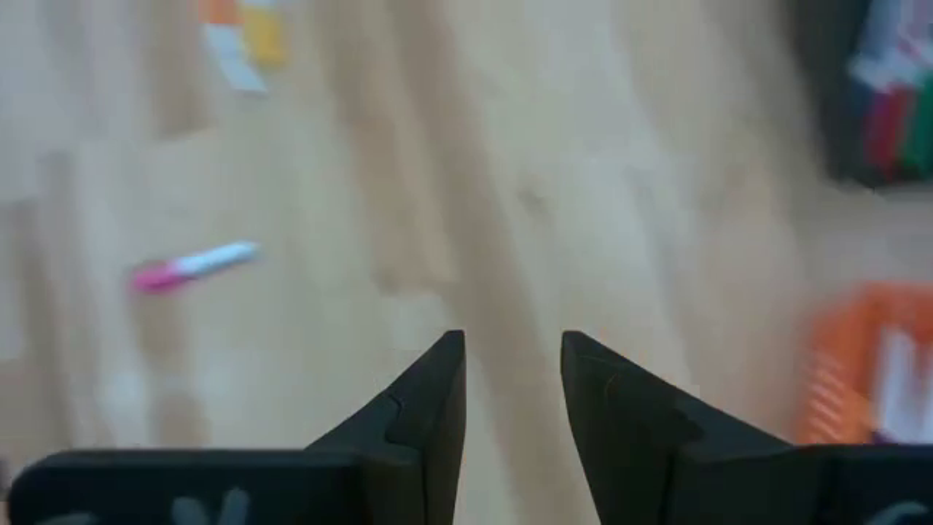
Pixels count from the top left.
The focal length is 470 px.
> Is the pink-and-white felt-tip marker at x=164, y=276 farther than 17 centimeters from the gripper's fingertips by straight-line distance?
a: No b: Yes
b
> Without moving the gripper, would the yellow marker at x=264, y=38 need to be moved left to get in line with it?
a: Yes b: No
b
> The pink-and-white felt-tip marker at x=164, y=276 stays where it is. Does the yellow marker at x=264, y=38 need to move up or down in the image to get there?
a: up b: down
b
